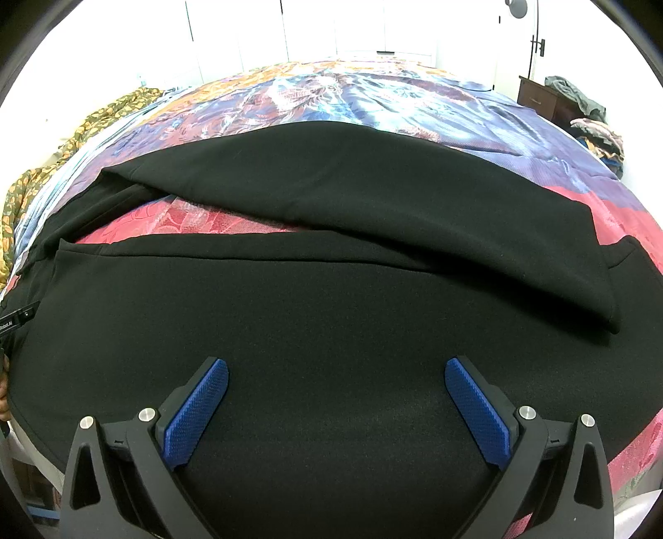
In this photo, does the bed at pixel x=332, y=104 lie less than 0.5 metres from the point the shot was taken from?
yes
Does the spot at x=532, y=388 appear closer to the camera than the spot at x=296, y=151 in this picture?
yes
Order the spot at x=512, y=308 and the spot at x=521, y=146 by distance to the camera: which is closest?
the spot at x=512, y=308
From this vantage point, how far off is the spot at x=339, y=116? [m]
0.295 metres
